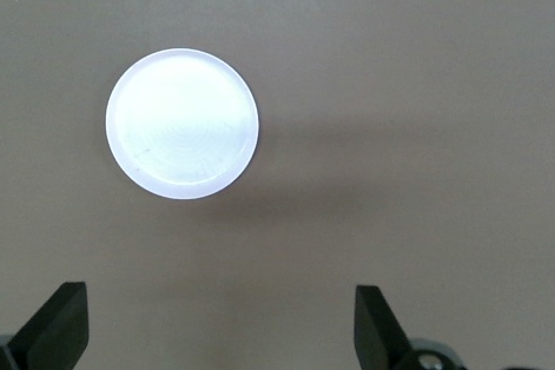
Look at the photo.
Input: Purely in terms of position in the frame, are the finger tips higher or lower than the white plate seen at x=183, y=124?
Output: The finger tips are lower in the frame.
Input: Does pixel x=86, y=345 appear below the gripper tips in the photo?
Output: Yes.
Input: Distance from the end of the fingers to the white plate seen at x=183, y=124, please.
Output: Looks like 405 mm.
